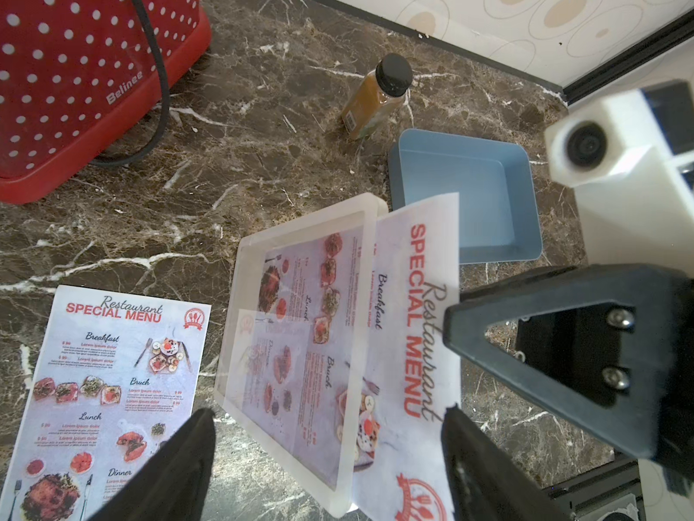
(1) depth from camera for the spot at pixel 508,265
I need it in inches. No need to be exact.
Solution: 21 inches.
(2) depth from camera for the slotted menu near 414,280
I need it in inches. No need to be exact.
Solution: 6 inches.
(3) depth from camera for the spot at pixel 130,468
I need it in inches. No need to be exact.
Solution: 11 inches.
(4) depth from camera for the spot at pixel 532,365
I need it in inches. No need to be exact.
Solution: 6 inches.
(5) depth from camera for the spot at pixel 74,271
I need it in inches. No need to be exact.
Solution: 11 inches.
(6) depth from camera for the spot at pixel 174,173
I need it in inches. No need to be exact.
Solution: 12 inches.
